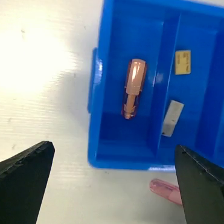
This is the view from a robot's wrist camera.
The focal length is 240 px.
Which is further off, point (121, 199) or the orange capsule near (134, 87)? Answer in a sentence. When point (121, 199) and the orange capsule near (134, 87) are compared by camera distance, the farther is point (121, 199).
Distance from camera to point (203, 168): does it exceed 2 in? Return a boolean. True
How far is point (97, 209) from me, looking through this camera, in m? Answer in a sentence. Point (97, 209) sits 0.381 m from the camera.
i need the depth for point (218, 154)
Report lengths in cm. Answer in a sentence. In camera coordinates, point (218, 154) has a depth of 35.0 cm.
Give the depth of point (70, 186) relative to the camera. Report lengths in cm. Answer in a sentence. From where the picture was taken, point (70, 186) is about 36.7 cm away.
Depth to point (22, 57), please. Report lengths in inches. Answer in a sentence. Seen from the camera, point (22, 57) lies at a depth of 12.7 in.
